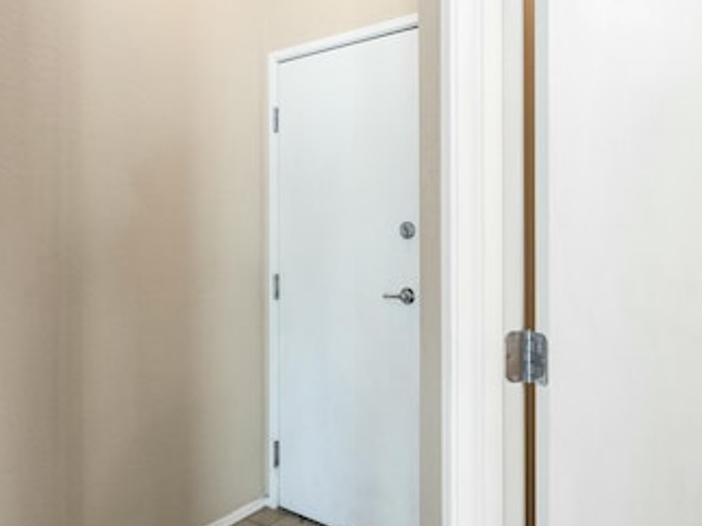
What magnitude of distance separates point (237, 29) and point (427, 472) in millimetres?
1994

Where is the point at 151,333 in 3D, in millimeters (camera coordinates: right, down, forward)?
(-755, 259, 2029)

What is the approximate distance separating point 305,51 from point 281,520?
2.06m

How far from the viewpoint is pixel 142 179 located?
1976mm

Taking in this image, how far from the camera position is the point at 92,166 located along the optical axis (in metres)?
1.83

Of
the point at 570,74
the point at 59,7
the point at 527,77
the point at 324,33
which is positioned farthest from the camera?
the point at 324,33

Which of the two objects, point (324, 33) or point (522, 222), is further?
point (324, 33)

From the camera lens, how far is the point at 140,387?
2002 millimetres

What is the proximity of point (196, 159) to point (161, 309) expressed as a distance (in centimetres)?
62

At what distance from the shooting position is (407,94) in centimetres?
192

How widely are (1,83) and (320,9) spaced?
4.00ft

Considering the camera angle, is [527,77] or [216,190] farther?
[216,190]

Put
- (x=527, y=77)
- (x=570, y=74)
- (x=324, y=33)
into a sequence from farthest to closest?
(x=324, y=33) > (x=527, y=77) > (x=570, y=74)

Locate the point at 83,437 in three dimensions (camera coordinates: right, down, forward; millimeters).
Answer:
(-908, 589, 1853)

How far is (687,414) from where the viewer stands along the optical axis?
3.23 feet

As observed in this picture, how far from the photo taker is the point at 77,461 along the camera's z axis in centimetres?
184

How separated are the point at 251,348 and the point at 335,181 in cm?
88

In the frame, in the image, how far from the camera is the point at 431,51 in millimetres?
1010

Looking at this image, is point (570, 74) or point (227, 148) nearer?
point (570, 74)

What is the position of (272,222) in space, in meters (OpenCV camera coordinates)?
(-0.36, -0.20, 2.42)

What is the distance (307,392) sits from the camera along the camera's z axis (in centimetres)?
234

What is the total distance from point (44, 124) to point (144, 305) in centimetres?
71

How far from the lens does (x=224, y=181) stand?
7.44 ft
